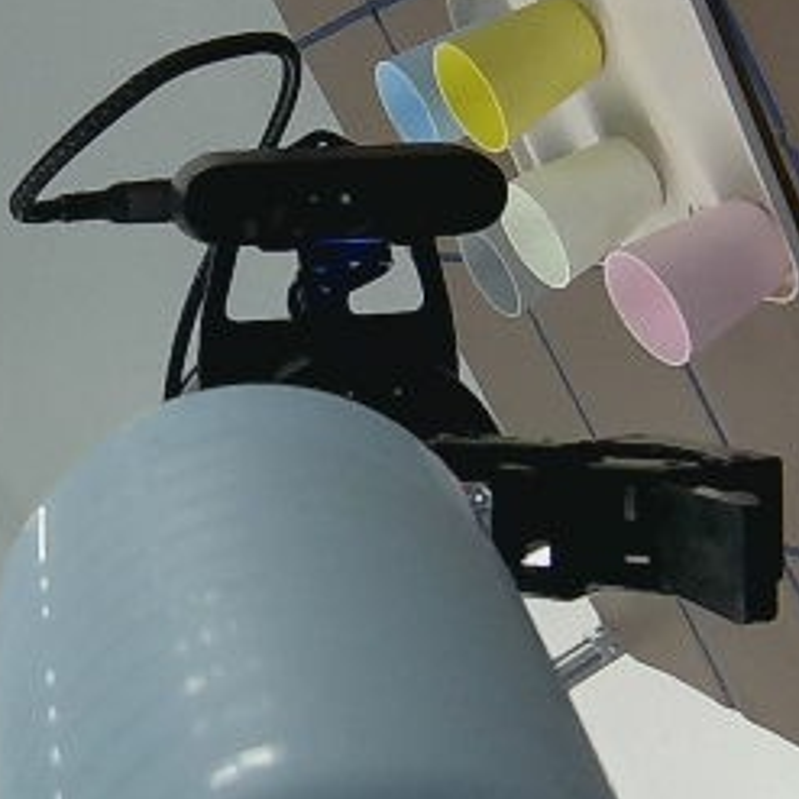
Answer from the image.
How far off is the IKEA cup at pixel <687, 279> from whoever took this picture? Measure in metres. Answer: 0.842 m
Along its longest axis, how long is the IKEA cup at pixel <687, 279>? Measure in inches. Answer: 4.0 in
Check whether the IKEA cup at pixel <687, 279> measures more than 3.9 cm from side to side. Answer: Yes
